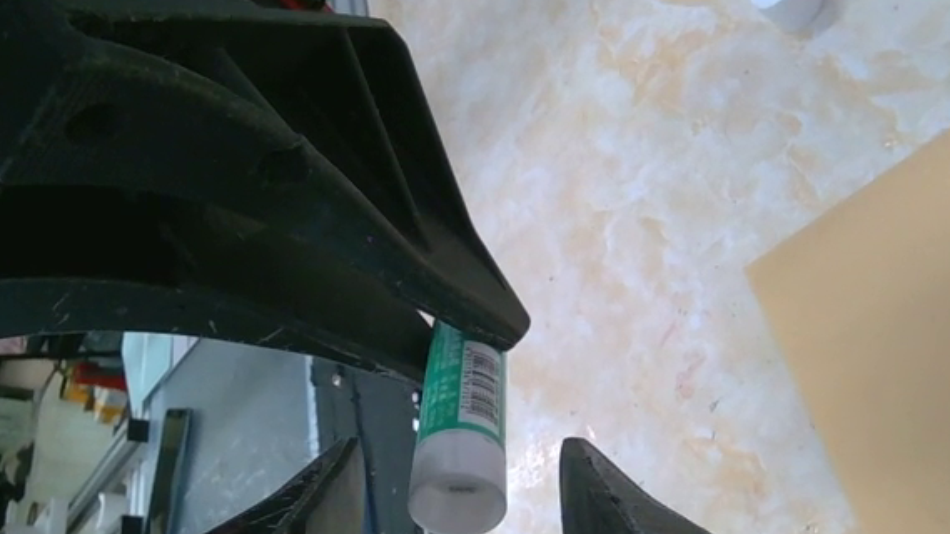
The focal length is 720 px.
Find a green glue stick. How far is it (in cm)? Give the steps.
Pixel: (458, 461)
Opposite edges: (418, 430), (503, 430)
Size in the image = 503 − 418 = 85 px
Physical size ≈ 1.8 cm
Depth = focal length × physical size ÷ size in the image = 720 × 1.8 ÷ 85 = 15.2 cm
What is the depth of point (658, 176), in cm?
32.8
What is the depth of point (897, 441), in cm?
22.7
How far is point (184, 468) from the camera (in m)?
0.739
